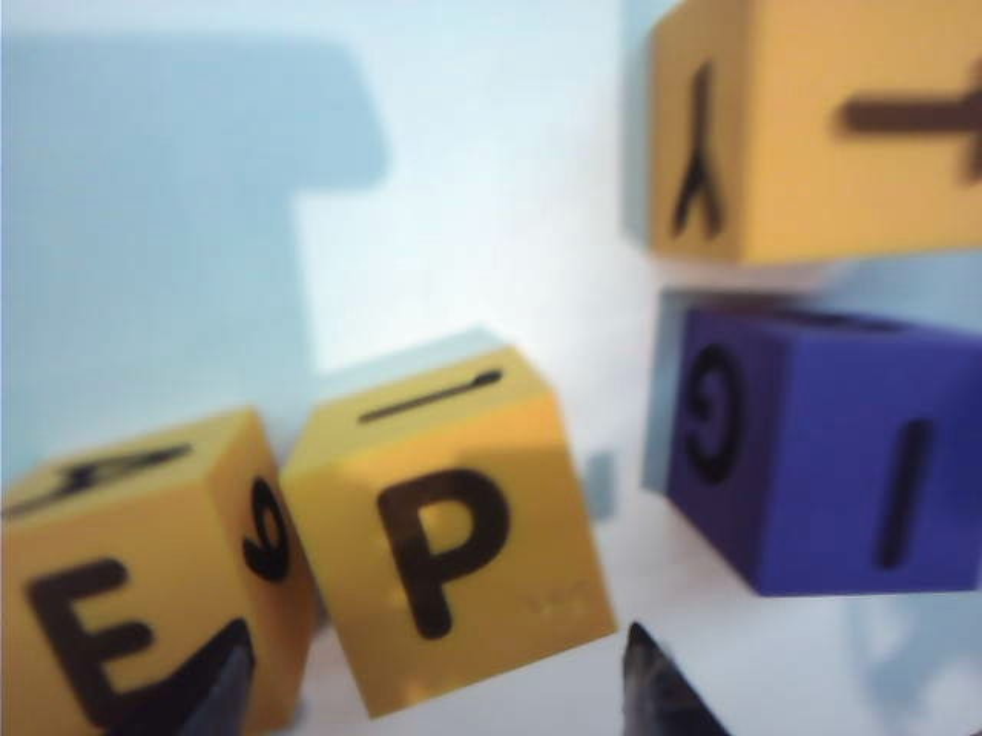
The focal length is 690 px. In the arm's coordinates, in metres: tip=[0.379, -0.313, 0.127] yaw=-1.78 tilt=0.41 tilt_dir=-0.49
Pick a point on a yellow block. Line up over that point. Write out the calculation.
Yellow block: at (431, 489)
Where the gripper would land: (432, 559)
Gap right in the image ≈ 0.000 m
Gap up in the image ≈ 0.013 m
Image right, in the arm's axes = (cos(yaw), sin(yaw)) = (cos(-1.78), sin(-1.78)) = (-0.208, -0.978)
Image up, in the arm's axes = (-sin(yaw), cos(yaw)) = (0.978, -0.208)
Move = gap right * image right + gap up * image up = 0.000 * (-0.208, -0.978) + 0.013 * (0.978, -0.208) = (0.013, -0.003) m
Goal = tip + move = (0.379, -0.313) + (0.013, -0.003) = (0.392, -0.316) m
Distance to move = sqrt(0.013^2 + (-0.003)^2) = 0.013 m
Lined up before the move (within 0.02 m)? 0.013 < 0.02, so yes
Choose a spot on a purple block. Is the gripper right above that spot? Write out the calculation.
Purple block: at (826, 443)
Where the gripper would land: (432, 559)
Gap right in the image ≈ 0.074 m
Gap up in the image ≈ 0.022 m
Image right, in the arm's axes = (cos(yaw), sin(yaw)) = (cos(-1.78), sin(-1.78)) = (-0.208, -0.978)
Image up, in the arm's axes = (-sin(yaw), cos(yaw)) = (0.978, -0.208)
Move = gap right * image right + gap up * image up = 0.074 * (-0.208, -0.978) + 0.022 * (0.978, -0.208) = (0.006, -0.077) m
Goal = tip + move = (0.379, -0.313) + (0.006, -0.077) = (0.385, -0.390) m
Distance to move = sqrt(0.006^2 + (-0.077)^2) = 0.077 m
Lined up (within 0.02 m)? 0.077 >= 0.02, so no
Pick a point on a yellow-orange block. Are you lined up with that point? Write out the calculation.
Yellow-orange block: at (144, 543)
Where the gripper would land: (432, 559)
Gap right in the image ≈ -0.048 m
Gap up in the image ≈ 0.004 m
Image right, in the arm's axes = (cos(yaw), sin(yaw)) = (cos(-1.78), sin(-1.78)) = (-0.208, -0.978)
Image up, in the arm's axes = (-sin(yaw), cos(yaw)) = (0.978, -0.208)
Move = gap right * image right + gap up * image up = -0.048 * (-0.208, -0.978) + 0.004 * (0.978, -0.208) = (0.014, 0.046) m
Goal = tip + move = (0.379, -0.313) + (0.014, 0.046) = (0.393, -0.267) m
Distance to move = sqrt(0.014^2 + 0.046^2) = 0.048 m
Lined up (within 0.02 m)? 0.048 >= 0.02, so no
